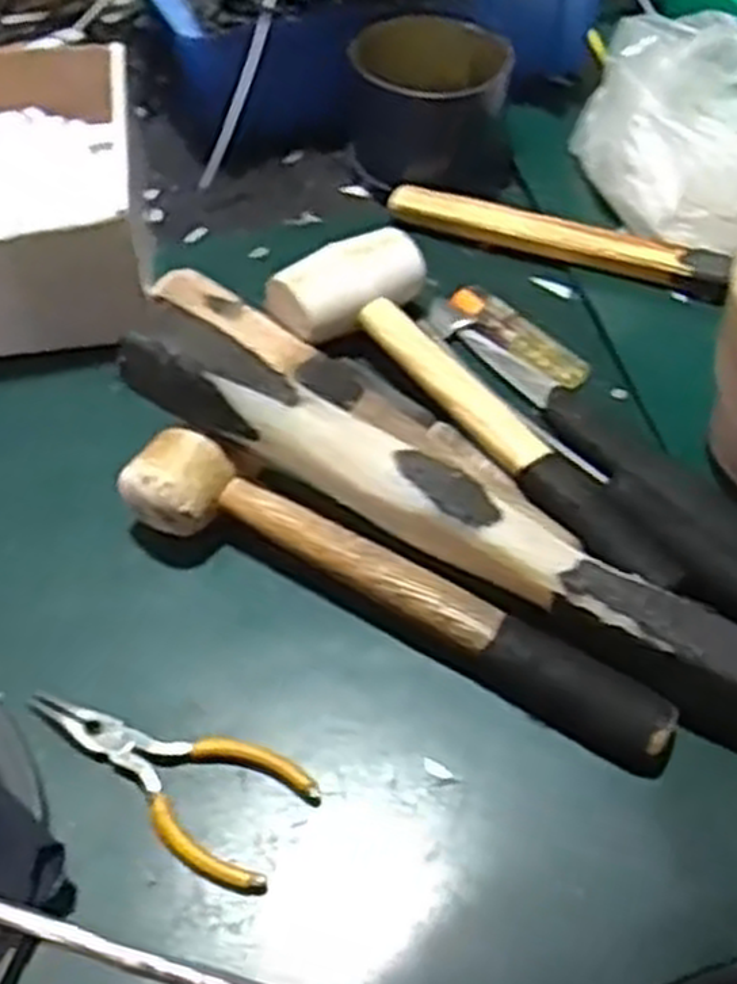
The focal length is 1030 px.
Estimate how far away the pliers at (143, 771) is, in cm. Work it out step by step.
Opposite edges: (28, 703), (319, 798)
Real span parallel to the image plane ≈ 12.1 cm
Span in pixels = sqrt((319 - 28)^2 + (798 - 703)^2) = 306 px
Depth = focal length * real span / span in pixels = 1030 * 12.1 / 306 = 40.7 cm
